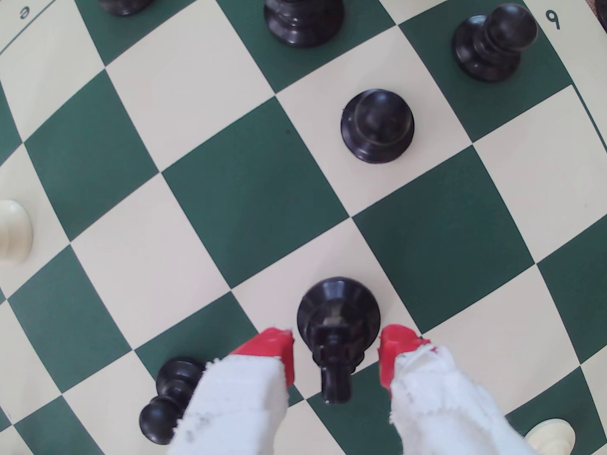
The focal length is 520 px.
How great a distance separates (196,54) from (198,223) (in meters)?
0.047

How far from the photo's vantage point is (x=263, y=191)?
0.135 meters

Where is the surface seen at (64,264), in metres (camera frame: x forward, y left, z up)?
(0.143, 0.074, -0.011)

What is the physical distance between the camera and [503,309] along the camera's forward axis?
0.133m

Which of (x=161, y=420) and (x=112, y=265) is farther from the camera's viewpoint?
(x=112, y=265)

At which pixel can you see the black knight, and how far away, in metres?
[337,319], 0.114 metres

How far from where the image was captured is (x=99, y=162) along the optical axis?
13.8 cm

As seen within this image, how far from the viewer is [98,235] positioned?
14.1cm

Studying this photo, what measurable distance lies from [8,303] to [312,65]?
0.409ft

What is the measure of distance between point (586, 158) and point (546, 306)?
1.74 inches

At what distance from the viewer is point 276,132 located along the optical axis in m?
0.133

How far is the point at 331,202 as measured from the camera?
134 millimetres

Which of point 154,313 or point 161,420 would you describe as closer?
point 161,420

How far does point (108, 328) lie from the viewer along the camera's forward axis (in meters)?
0.144

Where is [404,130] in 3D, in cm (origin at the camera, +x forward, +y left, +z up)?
(10.6, -2.1, 2.0)

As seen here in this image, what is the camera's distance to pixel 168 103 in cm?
13.5

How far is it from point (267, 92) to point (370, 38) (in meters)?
0.031
